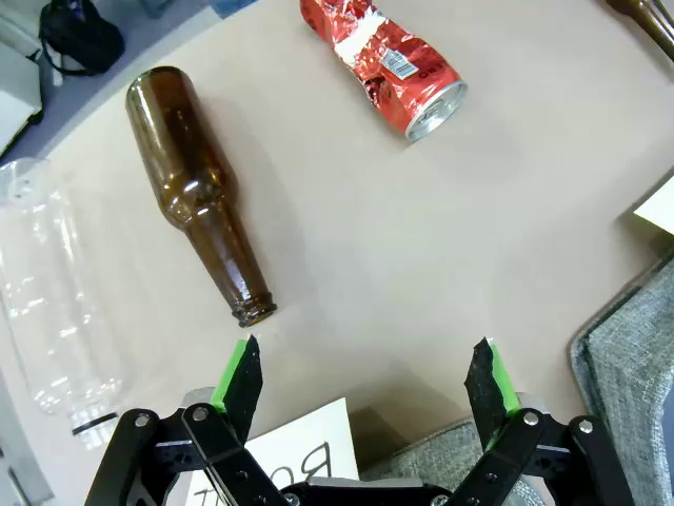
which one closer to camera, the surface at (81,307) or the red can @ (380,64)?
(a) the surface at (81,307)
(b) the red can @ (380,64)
(b)

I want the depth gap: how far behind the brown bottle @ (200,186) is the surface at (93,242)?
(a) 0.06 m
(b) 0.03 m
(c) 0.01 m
(a)

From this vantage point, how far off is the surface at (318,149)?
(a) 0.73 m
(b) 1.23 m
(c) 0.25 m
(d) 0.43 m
(c)

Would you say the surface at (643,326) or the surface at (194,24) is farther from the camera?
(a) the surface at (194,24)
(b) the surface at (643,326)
(a)

